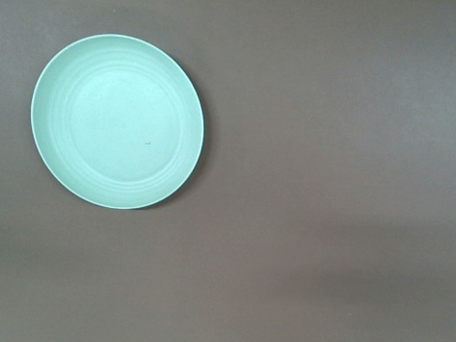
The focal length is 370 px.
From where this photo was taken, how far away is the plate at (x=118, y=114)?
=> about 51.0 cm
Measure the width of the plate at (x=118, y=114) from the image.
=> about 22.6 cm
